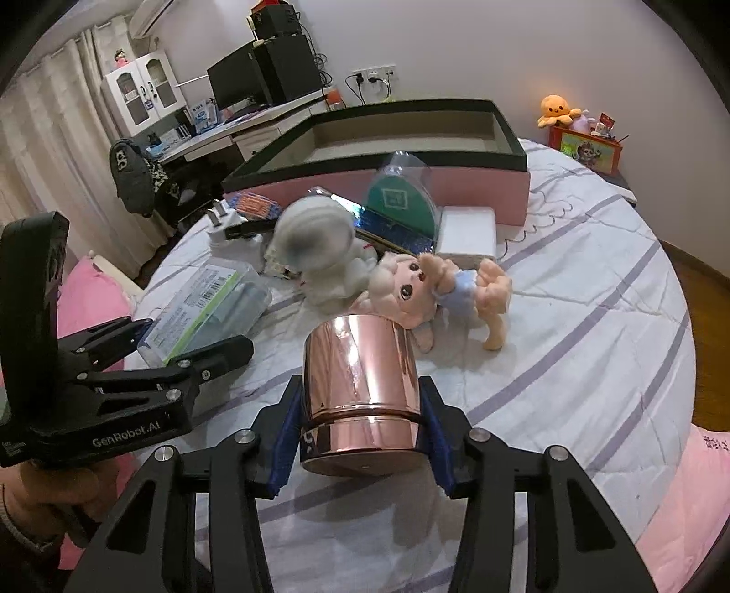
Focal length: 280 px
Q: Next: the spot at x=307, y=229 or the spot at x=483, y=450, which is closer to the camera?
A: The spot at x=483, y=450.
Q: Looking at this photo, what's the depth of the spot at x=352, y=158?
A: 19.0 cm.
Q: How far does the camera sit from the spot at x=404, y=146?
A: 32.1 cm.
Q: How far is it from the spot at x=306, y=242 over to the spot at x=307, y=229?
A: 0.7 cm.
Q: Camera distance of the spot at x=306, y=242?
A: 14.3 cm.
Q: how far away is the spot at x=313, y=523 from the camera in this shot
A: 9.8 cm.
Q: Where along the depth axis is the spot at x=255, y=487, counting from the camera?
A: 6.3 cm.
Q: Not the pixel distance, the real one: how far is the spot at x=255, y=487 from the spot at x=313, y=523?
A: 5.9 cm.
